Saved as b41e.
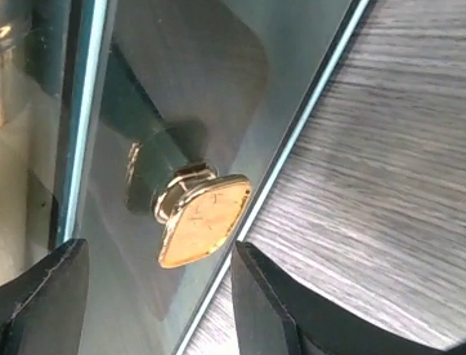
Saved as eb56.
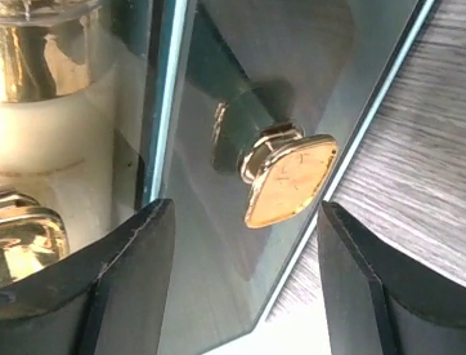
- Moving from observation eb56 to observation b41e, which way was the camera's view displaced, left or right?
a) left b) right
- b) right
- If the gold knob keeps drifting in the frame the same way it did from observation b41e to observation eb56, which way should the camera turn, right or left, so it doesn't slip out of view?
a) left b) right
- b) right
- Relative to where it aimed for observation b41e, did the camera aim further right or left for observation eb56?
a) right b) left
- b) left
